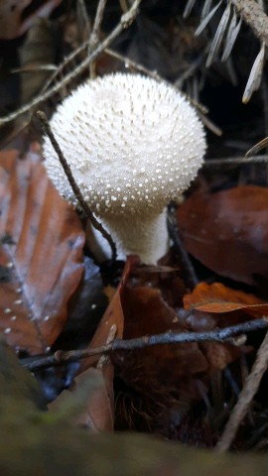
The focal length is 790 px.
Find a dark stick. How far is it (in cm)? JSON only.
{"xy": [72, 182], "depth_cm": 20.1}
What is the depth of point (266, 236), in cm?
23.4
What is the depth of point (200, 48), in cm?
26.5
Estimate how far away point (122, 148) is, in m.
0.201
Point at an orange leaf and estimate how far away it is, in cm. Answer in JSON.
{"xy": [222, 299], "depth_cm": 21.5}
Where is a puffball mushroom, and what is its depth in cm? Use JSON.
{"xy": [127, 156], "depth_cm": 20.1}
